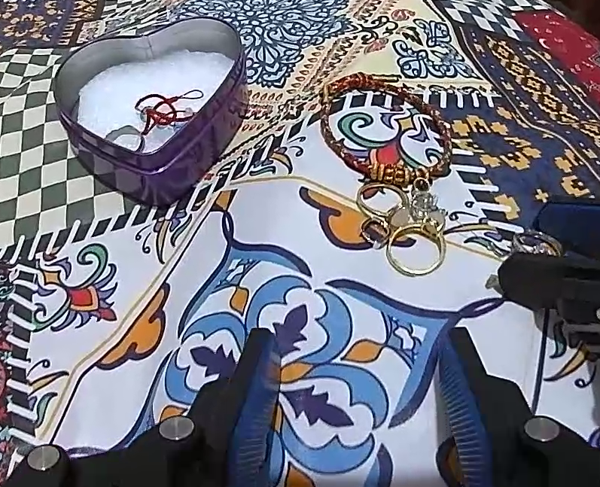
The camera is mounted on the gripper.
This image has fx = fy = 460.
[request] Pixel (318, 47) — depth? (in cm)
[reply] 24.5 centimetres.
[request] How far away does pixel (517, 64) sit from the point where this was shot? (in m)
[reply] 0.260 metres.
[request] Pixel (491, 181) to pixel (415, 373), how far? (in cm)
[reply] 8.9 centimetres.
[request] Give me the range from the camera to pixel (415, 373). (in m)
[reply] 0.124 metres.
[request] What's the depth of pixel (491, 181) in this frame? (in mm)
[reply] 171 millimetres.
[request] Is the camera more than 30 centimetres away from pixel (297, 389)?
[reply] No.
